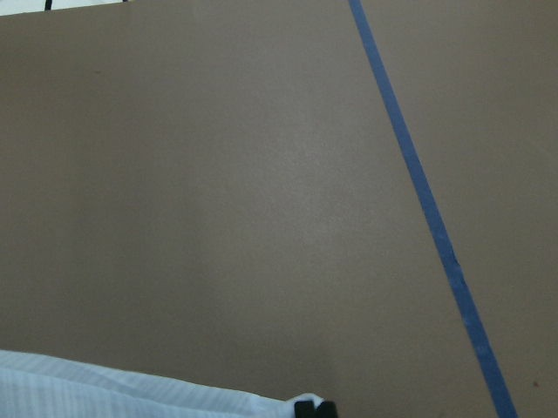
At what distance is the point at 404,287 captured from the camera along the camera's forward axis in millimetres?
238

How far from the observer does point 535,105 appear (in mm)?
302

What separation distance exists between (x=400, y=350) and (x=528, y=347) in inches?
2.82

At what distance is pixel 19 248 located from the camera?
24.6 cm

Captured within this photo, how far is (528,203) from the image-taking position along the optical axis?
26.4cm

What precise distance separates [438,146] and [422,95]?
48 millimetres

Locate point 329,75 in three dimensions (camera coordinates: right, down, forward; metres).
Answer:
(0.038, -0.103, 0.314)

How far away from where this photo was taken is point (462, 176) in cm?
27.3

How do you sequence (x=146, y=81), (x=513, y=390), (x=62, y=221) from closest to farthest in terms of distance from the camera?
(x=513, y=390) < (x=62, y=221) < (x=146, y=81)

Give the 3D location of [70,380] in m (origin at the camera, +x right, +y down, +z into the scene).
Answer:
(-0.110, 0.091, 0.211)

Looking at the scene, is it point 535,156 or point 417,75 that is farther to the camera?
point 417,75

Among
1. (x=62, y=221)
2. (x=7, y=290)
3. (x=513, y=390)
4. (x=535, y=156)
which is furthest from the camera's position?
(x=535, y=156)

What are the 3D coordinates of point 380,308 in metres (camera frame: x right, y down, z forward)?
(0.058, 0.058, 0.232)

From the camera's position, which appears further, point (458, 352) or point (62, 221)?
point (62, 221)

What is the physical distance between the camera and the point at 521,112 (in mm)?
299

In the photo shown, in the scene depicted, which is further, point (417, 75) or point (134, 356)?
point (417, 75)

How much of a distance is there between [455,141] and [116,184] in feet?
0.775

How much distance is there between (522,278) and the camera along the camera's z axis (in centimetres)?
24.1

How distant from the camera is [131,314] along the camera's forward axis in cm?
22.8

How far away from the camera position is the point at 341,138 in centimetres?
28.6

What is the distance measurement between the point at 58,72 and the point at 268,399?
283mm

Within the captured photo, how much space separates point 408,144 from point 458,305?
11.4 cm

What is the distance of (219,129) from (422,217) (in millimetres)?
152
